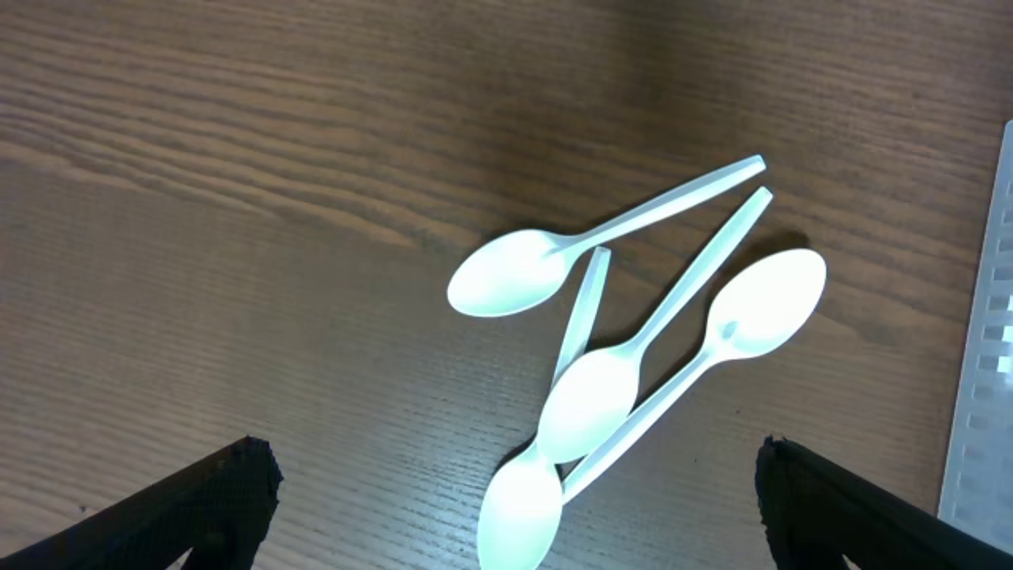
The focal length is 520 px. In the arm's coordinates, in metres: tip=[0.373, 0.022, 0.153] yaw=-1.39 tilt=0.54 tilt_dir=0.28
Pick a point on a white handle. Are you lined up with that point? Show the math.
White handle: at (730, 236)
Going straight down, the gripper lands at: (525, 379)
Error right in the image ≈ 0.099 m
Error up in the image ≈ 0.071 m
Image right, in the arm's axes = (cos(yaw), sin(yaw)) = (cos(-1.39), sin(-1.39)) = (0.180, -0.984)
Image up, in the arm's axes = (-sin(yaw), cos(yaw)) = (0.984, 0.180)
Move = error right × image right + error up × image up = 0.099 × (0.180, -0.984) + 0.071 × (0.984, 0.180) = (0.088, -0.085) m
Goal = tip + move = (0.373, 0.022) + (0.088, -0.085) = (0.461, -0.063) m
Distance to move = √(0.088² + (-0.085)²) = 0.122 m
Lined up (within 0.02 m)? 0.122 ≥ 0.02, so no
